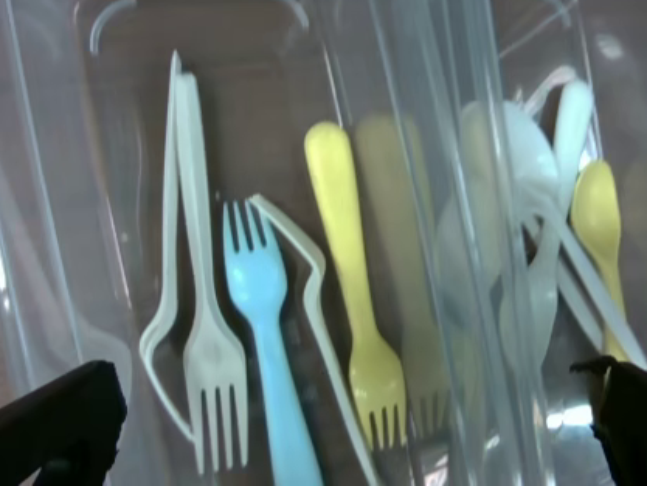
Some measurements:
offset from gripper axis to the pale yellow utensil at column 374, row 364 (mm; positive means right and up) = [6, -101]
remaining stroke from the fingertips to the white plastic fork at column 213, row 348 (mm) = 100
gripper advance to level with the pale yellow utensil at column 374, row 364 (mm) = 113
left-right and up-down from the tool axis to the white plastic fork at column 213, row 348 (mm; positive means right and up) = [-65, -80]
